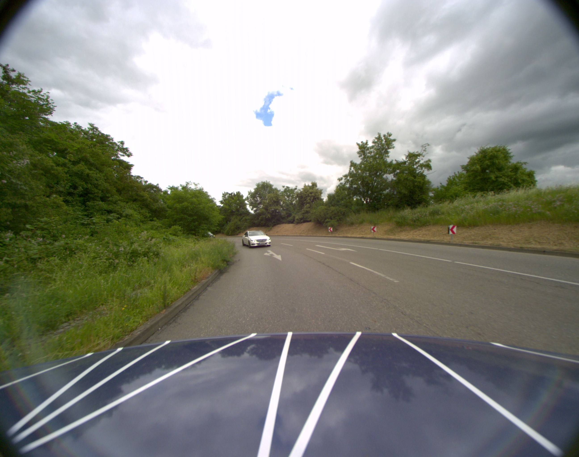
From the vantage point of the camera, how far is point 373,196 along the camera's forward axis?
87.4ft

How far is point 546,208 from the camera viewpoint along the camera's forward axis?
10.6 meters

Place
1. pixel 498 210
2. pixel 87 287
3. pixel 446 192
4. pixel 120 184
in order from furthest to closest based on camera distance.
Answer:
pixel 446 192 → pixel 120 184 → pixel 498 210 → pixel 87 287

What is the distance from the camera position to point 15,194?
542 cm

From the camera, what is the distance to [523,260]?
742 cm

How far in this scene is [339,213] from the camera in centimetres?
2592

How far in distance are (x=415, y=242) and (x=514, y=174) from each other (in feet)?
50.3

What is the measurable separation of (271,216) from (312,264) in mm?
29932

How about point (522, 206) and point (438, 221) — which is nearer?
point (522, 206)

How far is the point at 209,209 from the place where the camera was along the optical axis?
16653mm

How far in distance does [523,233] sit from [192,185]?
24.5 meters

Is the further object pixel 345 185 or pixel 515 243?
pixel 345 185

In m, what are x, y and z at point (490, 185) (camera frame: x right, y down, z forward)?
(20.22, -4.51, 20.52)

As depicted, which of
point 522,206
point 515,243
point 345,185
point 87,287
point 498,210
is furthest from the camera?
point 345,185

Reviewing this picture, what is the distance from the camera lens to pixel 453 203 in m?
17.0

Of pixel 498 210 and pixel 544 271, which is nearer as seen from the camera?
pixel 544 271

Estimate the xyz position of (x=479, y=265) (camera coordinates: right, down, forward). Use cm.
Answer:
(638, 118, 685)

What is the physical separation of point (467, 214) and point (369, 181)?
11.9 m

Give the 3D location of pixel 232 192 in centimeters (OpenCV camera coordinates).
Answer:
(-1435, -945, 5056)

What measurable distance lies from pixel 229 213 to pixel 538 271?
48.0 metres

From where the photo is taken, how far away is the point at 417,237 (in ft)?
51.3

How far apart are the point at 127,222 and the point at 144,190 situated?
18.2ft

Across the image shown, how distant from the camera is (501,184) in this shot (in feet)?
66.1
